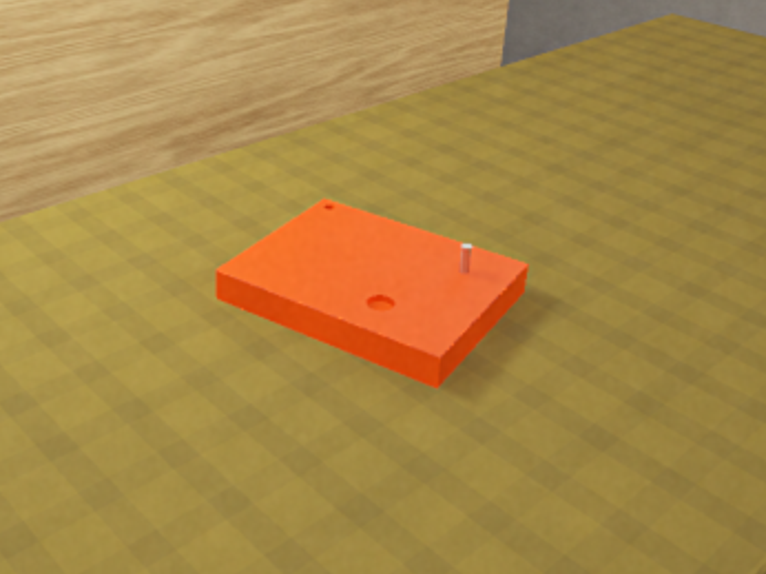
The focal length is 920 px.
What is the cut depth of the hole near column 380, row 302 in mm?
5 mm

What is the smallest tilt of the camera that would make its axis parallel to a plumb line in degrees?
58 deg

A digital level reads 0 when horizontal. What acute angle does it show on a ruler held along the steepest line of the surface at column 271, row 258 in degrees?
0 deg

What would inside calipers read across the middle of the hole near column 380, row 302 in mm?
17 mm

